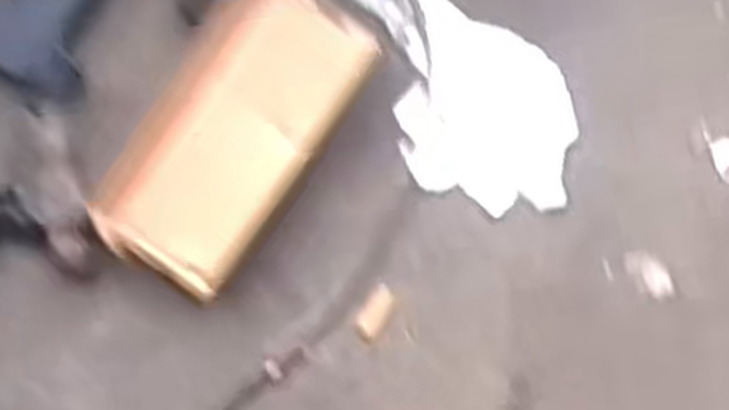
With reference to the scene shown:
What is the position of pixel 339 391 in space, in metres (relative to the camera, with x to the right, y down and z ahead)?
(-0.018, 0.133, 0.915)

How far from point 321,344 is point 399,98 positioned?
7.20 inches

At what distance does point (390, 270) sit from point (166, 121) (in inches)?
7.46

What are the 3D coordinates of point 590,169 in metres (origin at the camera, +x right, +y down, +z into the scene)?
(0.156, -0.024, 0.884)

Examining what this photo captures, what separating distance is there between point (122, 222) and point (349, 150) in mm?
167

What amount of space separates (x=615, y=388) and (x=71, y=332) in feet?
1.279

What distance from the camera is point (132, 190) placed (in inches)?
36.11

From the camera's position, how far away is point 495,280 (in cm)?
89.5

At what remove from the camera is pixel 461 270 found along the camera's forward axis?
0.900 m

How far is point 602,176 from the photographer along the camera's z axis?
882mm

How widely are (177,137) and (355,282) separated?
16.0 cm

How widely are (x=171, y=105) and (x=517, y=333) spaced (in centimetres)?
29.3

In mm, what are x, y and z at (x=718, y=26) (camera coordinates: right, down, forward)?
(241, -121, 873)

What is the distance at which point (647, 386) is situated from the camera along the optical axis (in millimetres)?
863

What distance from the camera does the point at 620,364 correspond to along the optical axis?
86.9 centimetres

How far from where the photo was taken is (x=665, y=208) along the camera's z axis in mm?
871

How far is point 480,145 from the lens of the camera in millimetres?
900

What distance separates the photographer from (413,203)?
90.7 cm
